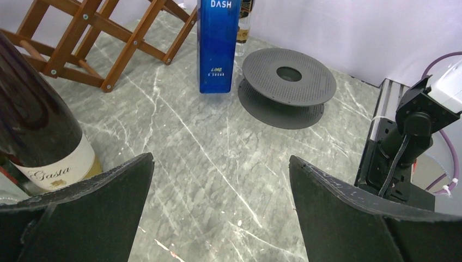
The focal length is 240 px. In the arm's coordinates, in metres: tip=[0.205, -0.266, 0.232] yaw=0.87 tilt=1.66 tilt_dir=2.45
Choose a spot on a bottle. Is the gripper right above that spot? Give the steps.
Bottle: at (45, 147)
Where the gripper would land: (207, 261)
Offset right in the image ≈ -0.178 m
Offset up in the image ≈ 0.064 m
Image right, in the arm's axes = (cos(yaw), sin(yaw)) = (cos(0.87), sin(0.87)) = (0.645, 0.764)
Image up, in the arm's axes = (-sin(yaw), cos(yaw)) = (-0.764, 0.645)
Move = offset right × image right + offset up × image up = -0.178 × (0.645, 0.764) + 0.064 × (-0.764, 0.645) = (-0.164, -0.095) m
Goal = tip + move = (0.205, -0.266) + (-0.164, -0.095) = (0.041, -0.361) m
Length of the move = √((-0.164)² + (-0.095)²) = 0.190 m
Lined up (within 0.02 m)? 0.190 ≥ 0.02, so no
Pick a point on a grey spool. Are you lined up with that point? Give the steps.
Grey spool: at (287, 85)
Where the gripper would land: (207, 261)
Offset right in the image ≈ 0.132 m
Offset up in the image ≈ 0.298 m
Image right, in the arm's axes = (cos(yaw), sin(yaw)) = (cos(0.87), sin(0.87)) = (0.645, 0.764)
Image up, in the arm's axes = (-sin(yaw), cos(yaw)) = (-0.764, 0.645)
Move = offset right × image right + offset up × image up = 0.132 × (0.645, 0.764) + 0.298 × (-0.764, 0.645) = (-0.143, 0.293) m
Goal = tip + move = (0.205, -0.266) + (-0.143, 0.293) = (0.062, 0.027) m
Length of the move = √((-0.143)² + 0.293²) = 0.326 m
Lined up (within 0.02 m)? 0.326 ≥ 0.02, so no
